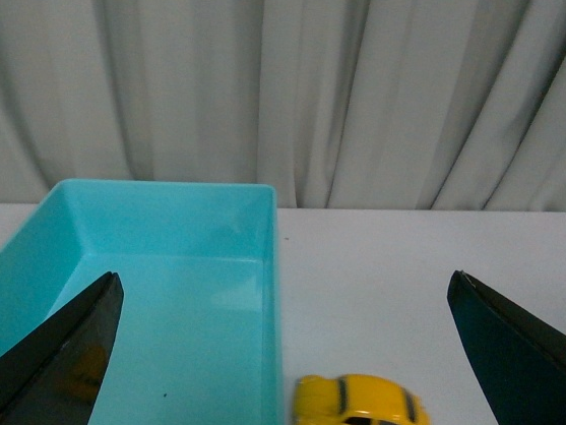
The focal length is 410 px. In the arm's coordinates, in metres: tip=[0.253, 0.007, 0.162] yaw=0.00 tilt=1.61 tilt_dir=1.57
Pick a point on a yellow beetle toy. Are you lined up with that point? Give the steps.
Yellow beetle toy: pixel (358, 403)
Spot straight below the gripper: below the image
Gap right in the image ~ 0.082 m
Gap up in the image ~ 0.110 m
Image right, in the arm's axes = (cos(yaw), sin(yaw)) = (cos(0.00), sin(0.00)) = (1.000, 0.000)
Image up, in the arm's axes = (-sin(yaw), cos(yaw)) = (0.000, 1.000)
Move = gap right * image right + gap up * image up = 0.082 * (1.000, 0.000) + 0.110 * (0.000, 1.000) = (0.082, 0.110) m
Target = tip + move = (0.253, 0.007) + (0.082, 0.110) = (0.335, 0.117) m
Length of the move = sqrt(0.082**2 + 0.110**2) = 0.137 m
Lined up (within 0.02 m)? 0.137 >= 0.02, so no
